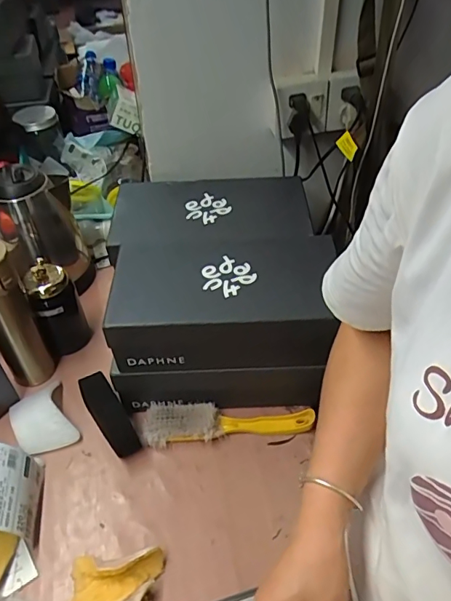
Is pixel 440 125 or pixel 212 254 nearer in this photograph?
pixel 440 125

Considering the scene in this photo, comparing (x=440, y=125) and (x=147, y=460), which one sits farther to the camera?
(x=147, y=460)

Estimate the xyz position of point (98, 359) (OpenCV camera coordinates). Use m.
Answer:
(-0.204, 0.095, 0.768)

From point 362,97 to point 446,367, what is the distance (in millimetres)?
610

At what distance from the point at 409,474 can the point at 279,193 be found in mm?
544

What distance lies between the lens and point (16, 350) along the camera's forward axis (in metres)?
0.689

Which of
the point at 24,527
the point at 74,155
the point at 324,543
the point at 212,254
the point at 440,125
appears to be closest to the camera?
the point at 440,125

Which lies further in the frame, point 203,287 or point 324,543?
point 203,287

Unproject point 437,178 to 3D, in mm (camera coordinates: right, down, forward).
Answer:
(113, -65, 255)

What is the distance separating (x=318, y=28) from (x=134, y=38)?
276 millimetres

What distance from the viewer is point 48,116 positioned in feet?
3.324

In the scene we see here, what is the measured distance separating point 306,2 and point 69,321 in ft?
1.937

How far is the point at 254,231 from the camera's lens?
689mm

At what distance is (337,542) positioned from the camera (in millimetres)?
382

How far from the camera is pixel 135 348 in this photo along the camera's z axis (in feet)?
1.937

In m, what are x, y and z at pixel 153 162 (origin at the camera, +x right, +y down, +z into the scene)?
(-0.127, -0.241, 0.838)

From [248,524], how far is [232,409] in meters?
0.157

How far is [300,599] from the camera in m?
0.361

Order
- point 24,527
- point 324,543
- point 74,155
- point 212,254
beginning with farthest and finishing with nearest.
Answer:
point 74,155 > point 212,254 > point 24,527 > point 324,543

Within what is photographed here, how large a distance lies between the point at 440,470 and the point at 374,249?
0.478ft

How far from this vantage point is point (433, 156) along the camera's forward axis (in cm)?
25.6

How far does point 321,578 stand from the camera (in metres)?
0.369

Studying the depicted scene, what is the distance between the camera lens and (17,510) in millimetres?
553
